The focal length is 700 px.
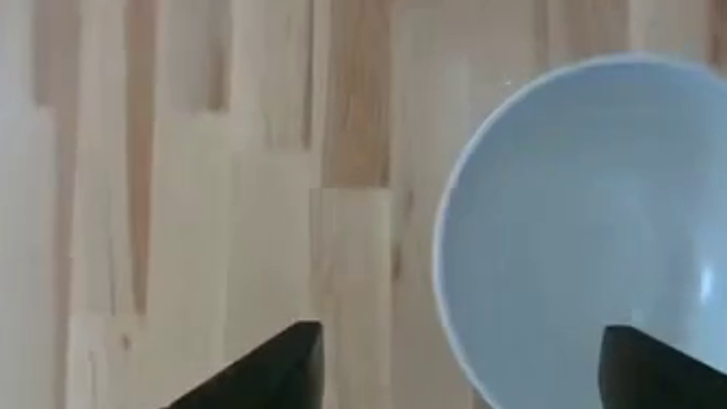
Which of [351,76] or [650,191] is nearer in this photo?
[650,191]

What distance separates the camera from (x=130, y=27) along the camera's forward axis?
0.416 metres

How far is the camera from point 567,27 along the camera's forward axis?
0.388 m

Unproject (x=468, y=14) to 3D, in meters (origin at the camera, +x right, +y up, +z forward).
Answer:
(0.060, 0.107, 0.396)

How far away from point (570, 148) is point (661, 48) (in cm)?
14.6

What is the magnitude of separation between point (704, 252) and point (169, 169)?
0.280 meters

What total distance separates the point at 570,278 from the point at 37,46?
32.6 centimetres

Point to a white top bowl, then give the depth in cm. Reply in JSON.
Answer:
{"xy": [637, 254], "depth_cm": 30.9}

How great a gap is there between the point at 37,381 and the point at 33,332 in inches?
1.08

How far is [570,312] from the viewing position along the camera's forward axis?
30.8 centimetres

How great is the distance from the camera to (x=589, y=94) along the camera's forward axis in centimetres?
25.2

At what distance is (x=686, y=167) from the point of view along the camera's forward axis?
0.909 feet

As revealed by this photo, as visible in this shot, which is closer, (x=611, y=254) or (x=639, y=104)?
(x=639, y=104)

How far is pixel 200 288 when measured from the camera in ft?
1.277

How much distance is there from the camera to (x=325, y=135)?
0.394 metres

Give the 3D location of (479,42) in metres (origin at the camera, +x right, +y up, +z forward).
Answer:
(0.065, 0.090, 0.392)

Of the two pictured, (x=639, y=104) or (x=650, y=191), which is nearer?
(x=639, y=104)

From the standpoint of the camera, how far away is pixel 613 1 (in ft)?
1.271
